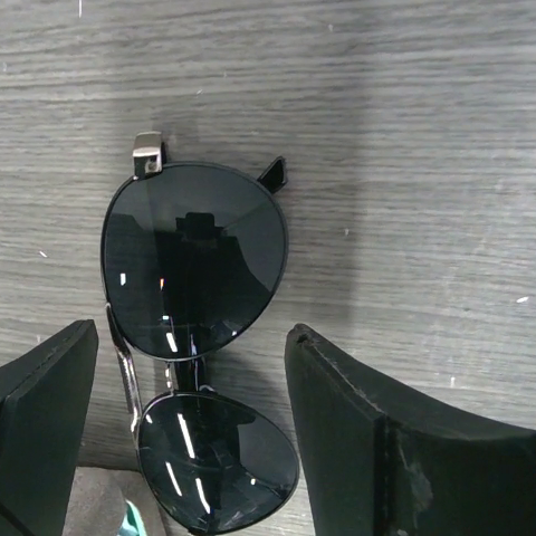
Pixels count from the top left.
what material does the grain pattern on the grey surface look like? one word wood
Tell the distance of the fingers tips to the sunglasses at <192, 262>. 2.3 centimeters
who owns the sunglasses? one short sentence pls Can't tell who owns them from the photo.
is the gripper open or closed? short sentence The gripper is open.
